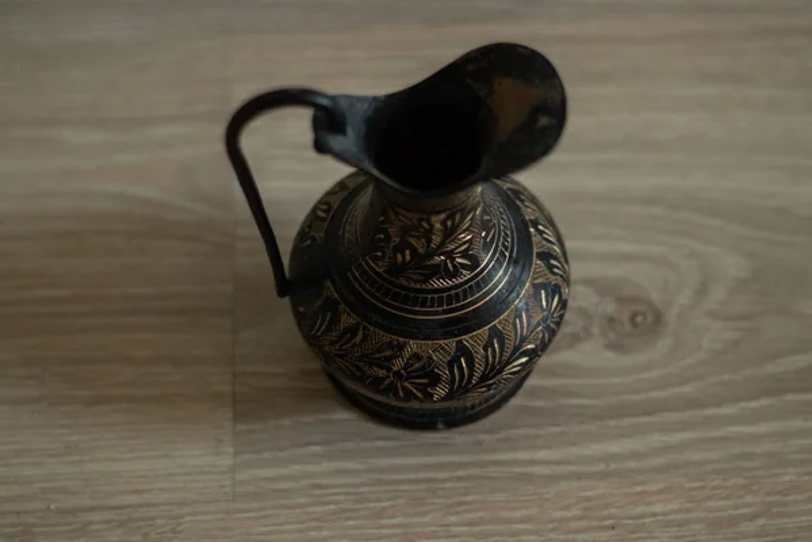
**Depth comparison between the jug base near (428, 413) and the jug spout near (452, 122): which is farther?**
jug base

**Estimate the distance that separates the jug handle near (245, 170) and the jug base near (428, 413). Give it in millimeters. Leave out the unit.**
141

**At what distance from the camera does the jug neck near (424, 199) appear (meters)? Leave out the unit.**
0.39

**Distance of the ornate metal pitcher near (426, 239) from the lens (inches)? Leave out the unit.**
16

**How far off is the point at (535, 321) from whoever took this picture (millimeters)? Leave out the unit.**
445

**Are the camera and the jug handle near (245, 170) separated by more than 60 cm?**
no

